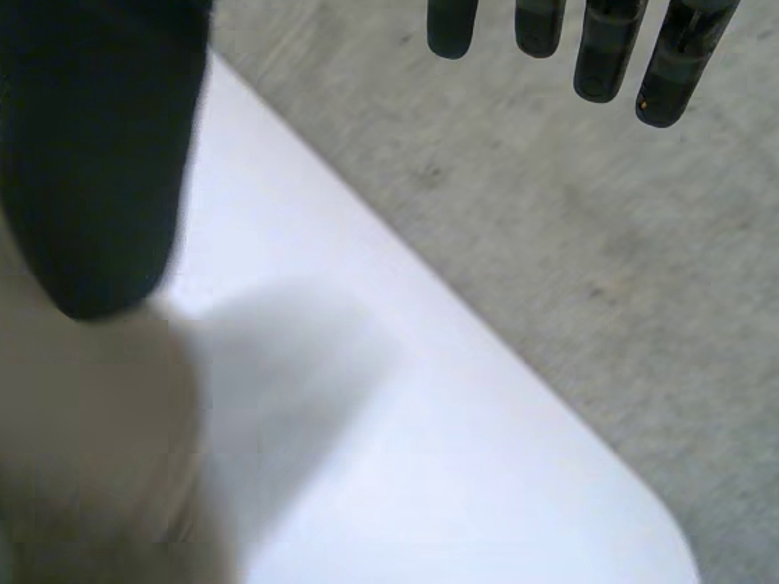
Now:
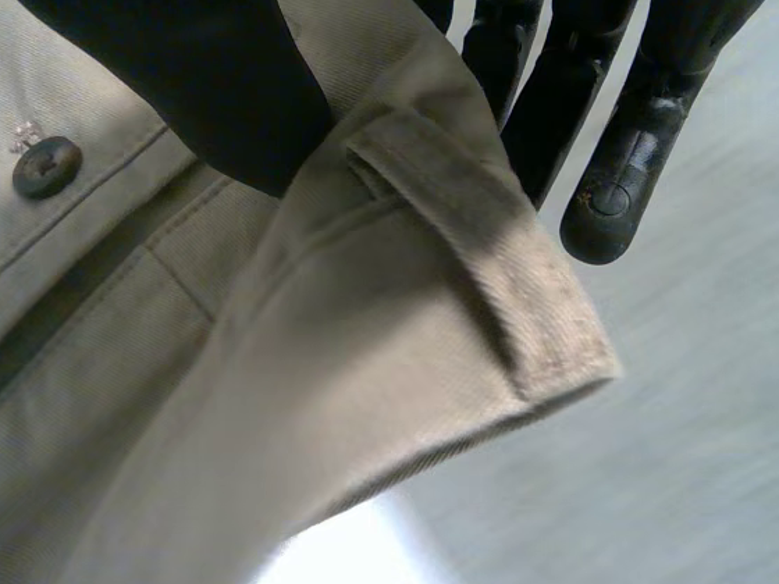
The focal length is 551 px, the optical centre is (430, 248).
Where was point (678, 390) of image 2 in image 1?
out of view
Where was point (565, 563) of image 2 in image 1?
[723, 301]
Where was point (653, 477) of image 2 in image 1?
out of view
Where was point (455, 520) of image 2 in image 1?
[592, 278]
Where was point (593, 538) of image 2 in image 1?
[754, 269]
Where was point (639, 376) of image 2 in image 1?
out of view
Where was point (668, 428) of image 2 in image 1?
out of view
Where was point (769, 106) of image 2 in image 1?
out of view
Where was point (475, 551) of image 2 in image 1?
[618, 306]
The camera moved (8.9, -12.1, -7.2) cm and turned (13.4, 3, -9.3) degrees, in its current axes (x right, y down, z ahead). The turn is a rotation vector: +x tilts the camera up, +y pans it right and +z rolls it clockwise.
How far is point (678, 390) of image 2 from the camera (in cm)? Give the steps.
Same point in image 1: out of view, so can't triangulate
Depth ≈ 56.7 cm
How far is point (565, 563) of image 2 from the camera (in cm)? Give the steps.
Same point in image 1: (723, 301)
Lens distortion: small
Without the rotation = (723, 301) rotated by (-13.4, -3, 9.3) degrees = (680, 480)
Shift in x = 680 − 565 = 115 px
Pixels from centre = 680 − 430 = 250 px
Depth = (focal length × move right − pixels from centre × move ahead) / shift = (551 × 8.9 − 250 × (-7.2)) / 115 = (4903.9 − (-1800)) / 115 = 6703.9 / 115 = 58.3 cm
